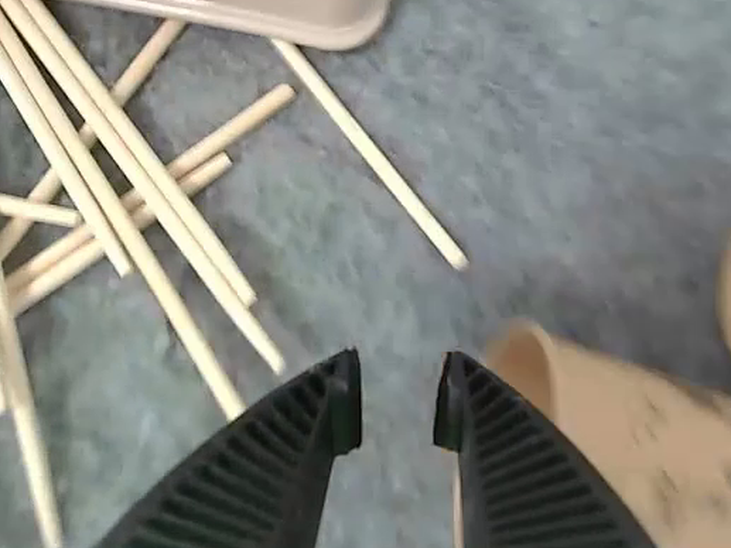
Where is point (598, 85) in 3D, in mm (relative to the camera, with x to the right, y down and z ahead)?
(85, -69, 228)

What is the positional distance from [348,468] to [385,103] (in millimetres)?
124

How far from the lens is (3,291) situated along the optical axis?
0.207 m

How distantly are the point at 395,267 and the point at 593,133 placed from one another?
0.286 ft

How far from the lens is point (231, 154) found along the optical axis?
0.722 feet

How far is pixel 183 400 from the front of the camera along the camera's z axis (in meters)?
0.206

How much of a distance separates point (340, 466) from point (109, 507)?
70 mm

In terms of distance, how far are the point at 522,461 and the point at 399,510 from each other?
11.6 cm

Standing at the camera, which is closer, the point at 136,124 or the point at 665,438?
the point at 665,438

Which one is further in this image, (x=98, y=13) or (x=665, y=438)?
(x=98, y=13)

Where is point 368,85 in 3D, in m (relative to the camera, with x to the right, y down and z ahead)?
(0.001, -0.067, 0.226)

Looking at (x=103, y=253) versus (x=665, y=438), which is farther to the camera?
(x=103, y=253)

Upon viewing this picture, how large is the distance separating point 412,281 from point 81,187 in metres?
0.112

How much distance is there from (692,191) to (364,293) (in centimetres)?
12.3

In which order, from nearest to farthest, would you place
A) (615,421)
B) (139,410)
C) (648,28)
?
1. (615,421)
2. (139,410)
3. (648,28)

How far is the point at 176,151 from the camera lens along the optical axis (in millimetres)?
221

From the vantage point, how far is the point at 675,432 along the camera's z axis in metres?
0.153

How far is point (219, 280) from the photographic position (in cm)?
20.8

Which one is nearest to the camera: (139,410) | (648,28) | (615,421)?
(615,421)

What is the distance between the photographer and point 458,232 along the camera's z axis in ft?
0.712

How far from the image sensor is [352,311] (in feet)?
0.695

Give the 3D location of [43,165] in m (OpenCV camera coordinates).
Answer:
(-0.106, -0.036, 0.219)

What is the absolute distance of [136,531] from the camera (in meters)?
0.085
